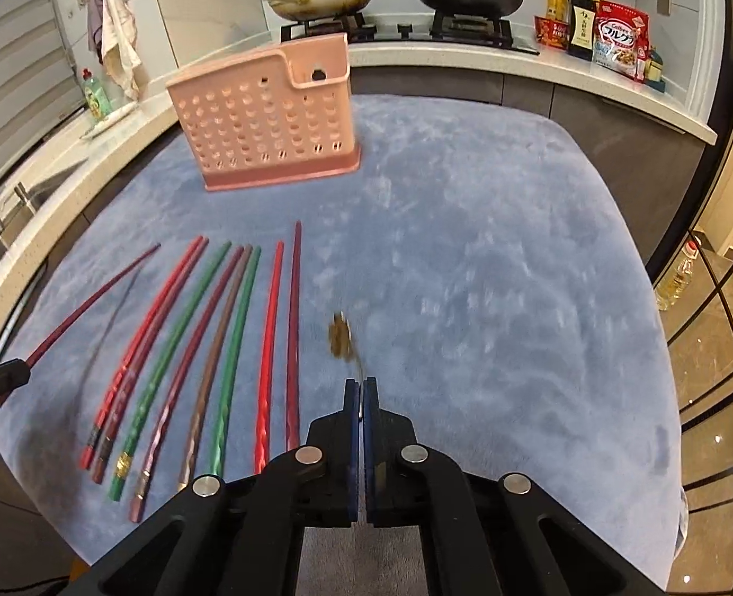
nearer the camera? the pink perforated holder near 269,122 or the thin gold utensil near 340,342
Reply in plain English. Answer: Comparing the pink perforated holder near 269,122 and the thin gold utensil near 340,342, the smaller distance from the camera belongs to the thin gold utensil.
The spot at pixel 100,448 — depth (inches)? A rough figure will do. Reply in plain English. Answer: From where the picture was taken, the spot at pixel 100,448 is about 7 inches away.
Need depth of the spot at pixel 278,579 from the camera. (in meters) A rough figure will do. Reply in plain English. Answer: The estimated depth of the spot at pixel 278,579 from the camera is 0.04 meters.
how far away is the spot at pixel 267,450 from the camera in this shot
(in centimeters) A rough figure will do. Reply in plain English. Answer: In camera coordinates, the spot at pixel 267,450 has a depth of 17 centimeters.
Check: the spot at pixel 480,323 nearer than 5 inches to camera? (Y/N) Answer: N.
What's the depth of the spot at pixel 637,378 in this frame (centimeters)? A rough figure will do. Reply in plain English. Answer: The z-distance from the camera to the spot at pixel 637,378 is 17 centimeters.
